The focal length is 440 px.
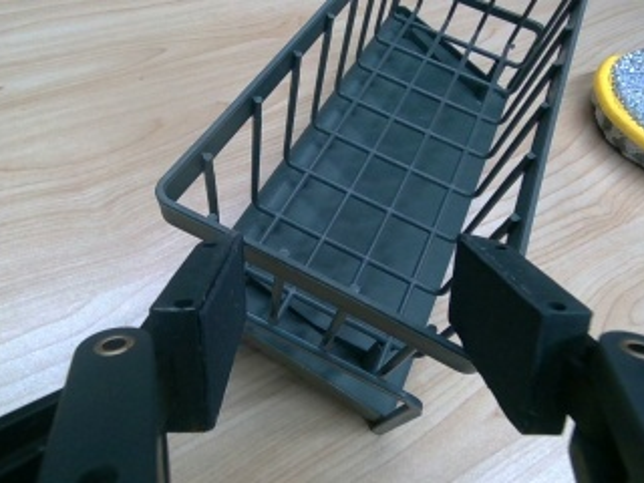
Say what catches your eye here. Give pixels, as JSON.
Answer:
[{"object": "wire basket", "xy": [385, 151]}]

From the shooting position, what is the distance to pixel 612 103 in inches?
11.41

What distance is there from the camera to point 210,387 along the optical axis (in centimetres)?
7.6

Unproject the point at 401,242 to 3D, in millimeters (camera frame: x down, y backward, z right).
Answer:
(0, -214, 38)

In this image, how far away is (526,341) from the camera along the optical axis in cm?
7.5

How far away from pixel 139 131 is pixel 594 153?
0.294m

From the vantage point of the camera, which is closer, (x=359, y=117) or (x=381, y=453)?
(x=381, y=453)

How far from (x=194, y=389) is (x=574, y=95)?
1.171 ft

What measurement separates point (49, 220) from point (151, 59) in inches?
5.10

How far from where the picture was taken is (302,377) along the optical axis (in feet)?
0.622

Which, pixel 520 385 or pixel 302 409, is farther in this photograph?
pixel 302 409

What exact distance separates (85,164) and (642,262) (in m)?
0.320

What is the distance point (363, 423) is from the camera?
0.188 meters

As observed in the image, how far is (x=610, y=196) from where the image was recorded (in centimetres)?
28.2

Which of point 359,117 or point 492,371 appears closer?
point 492,371

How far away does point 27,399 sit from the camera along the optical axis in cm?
17.0

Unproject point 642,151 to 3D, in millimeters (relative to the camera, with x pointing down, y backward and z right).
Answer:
(-57, -284, 205)

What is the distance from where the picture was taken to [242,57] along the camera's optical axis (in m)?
0.293
